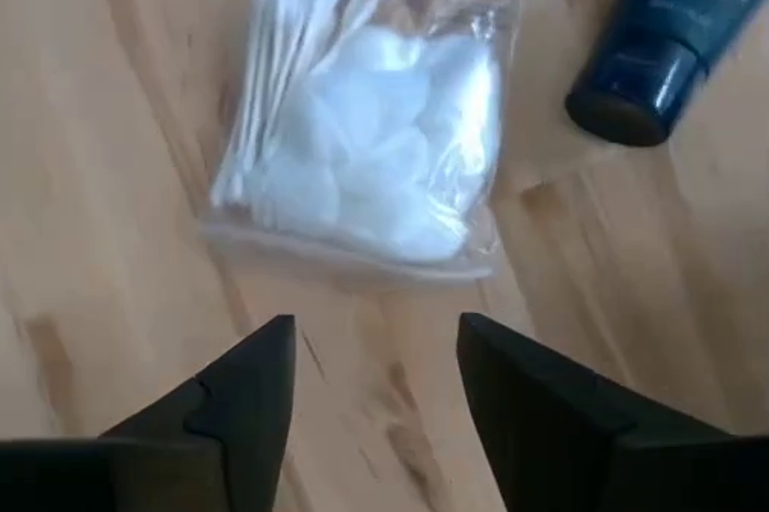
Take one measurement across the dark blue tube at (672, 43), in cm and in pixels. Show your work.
Real span ≈ 3.2 cm
Edge pixels: (615, 3), (710, 70)
Span in pixels = sqrt((710 - 615)^2 + (70 - 3)^2) = 116 px
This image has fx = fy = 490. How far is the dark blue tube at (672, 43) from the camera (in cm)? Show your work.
Distance = focal length * real span / span in pixels = 490 * 3.2 / 116 = 13.5 cm
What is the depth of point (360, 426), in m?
0.167
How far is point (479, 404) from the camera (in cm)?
9.3
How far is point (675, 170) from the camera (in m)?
0.147
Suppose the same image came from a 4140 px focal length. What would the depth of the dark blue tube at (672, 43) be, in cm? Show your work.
Distance = focal length * real span / span in pixels = 4140 * 3.2 / 116 = 114.2 cm
